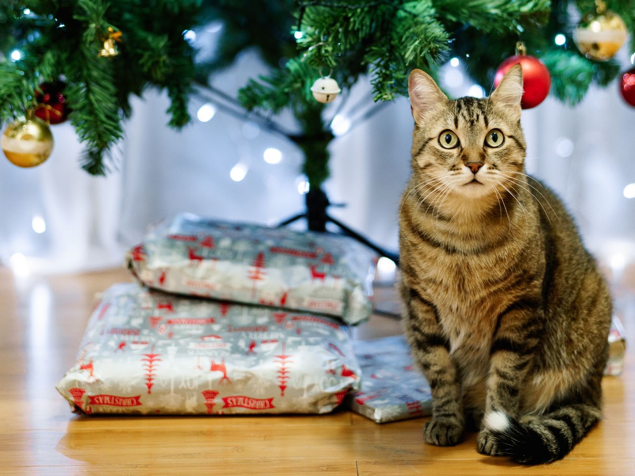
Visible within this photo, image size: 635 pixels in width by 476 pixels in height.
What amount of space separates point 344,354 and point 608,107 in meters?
1.59

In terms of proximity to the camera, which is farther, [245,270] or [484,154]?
[245,270]

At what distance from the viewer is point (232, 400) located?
1.22 meters

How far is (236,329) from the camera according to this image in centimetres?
136

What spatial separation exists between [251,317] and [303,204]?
1.07m

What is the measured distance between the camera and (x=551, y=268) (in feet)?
3.82

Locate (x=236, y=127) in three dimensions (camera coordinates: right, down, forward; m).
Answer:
(-0.28, -0.38, 2.43)

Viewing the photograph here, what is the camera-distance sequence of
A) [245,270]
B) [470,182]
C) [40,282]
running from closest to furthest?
[470,182] < [245,270] < [40,282]

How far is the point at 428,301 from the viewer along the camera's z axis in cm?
115

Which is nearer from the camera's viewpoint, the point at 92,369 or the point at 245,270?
the point at 92,369

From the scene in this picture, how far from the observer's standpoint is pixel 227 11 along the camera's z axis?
1816 mm

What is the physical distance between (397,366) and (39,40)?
0.90m

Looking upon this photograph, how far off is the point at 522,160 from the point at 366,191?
1327 mm

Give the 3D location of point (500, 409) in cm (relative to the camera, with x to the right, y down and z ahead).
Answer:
(28, 26, 109)

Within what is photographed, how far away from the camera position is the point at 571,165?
8.08ft

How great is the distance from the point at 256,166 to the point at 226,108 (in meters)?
0.73

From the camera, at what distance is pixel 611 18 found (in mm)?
1345

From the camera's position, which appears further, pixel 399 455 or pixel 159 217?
pixel 159 217

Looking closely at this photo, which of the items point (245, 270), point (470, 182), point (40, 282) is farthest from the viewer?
point (40, 282)

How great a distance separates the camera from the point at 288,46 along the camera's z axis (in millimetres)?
1800

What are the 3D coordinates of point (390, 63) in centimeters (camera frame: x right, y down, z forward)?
(12, -28, 113)

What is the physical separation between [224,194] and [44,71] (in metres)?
1.32

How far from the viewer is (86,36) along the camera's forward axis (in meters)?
1.13
